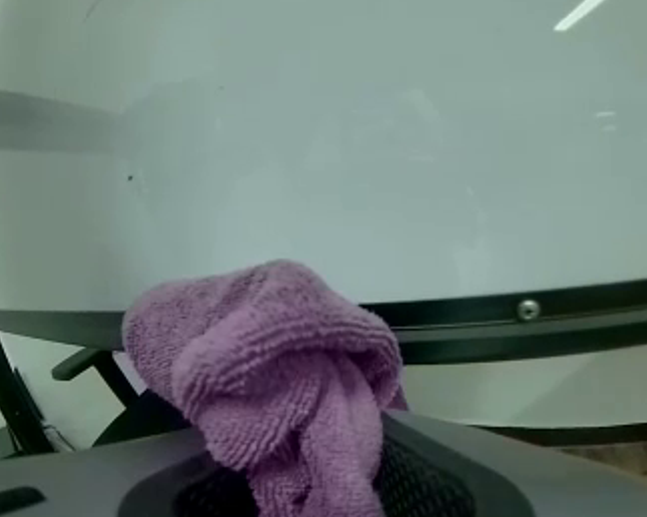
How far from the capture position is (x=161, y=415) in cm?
61.8

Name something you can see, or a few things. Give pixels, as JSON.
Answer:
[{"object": "whiteboard", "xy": [463, 65]}, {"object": "purple cloth", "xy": [273, 365]}]

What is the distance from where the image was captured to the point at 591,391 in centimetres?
63.3

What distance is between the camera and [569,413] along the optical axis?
2.162 feet

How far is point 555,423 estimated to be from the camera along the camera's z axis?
67.8 cm

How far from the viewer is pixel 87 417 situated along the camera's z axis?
2.716ft

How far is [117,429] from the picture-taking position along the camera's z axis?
559 mm

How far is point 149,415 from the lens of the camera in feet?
2.021

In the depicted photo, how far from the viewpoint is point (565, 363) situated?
2.165 feet
